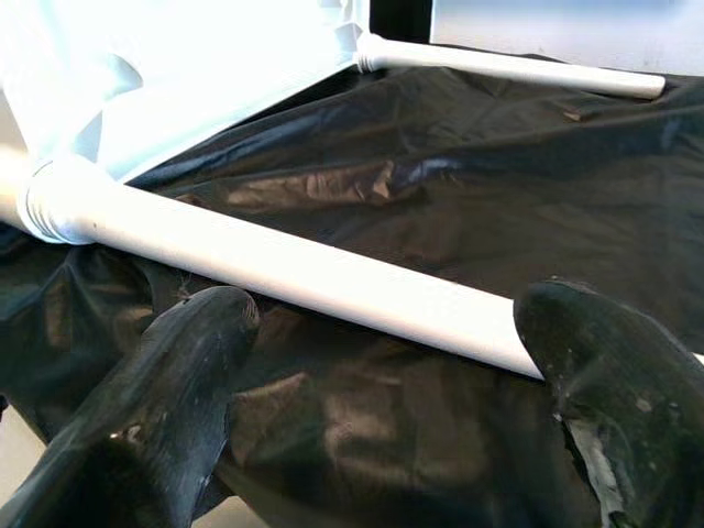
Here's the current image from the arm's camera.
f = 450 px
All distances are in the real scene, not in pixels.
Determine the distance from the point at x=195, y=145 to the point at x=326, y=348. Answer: 22.2 cm.
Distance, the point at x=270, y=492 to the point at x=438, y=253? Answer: 14.2 cm.
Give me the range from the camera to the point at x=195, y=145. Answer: 33.6 cm.
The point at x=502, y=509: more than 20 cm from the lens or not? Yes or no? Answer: No.
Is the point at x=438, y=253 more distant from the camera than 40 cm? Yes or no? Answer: No.
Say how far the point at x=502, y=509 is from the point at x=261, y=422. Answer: 8.7 cm.
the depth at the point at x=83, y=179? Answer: 23.4 cm.
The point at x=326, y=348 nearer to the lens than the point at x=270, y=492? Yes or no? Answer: No.
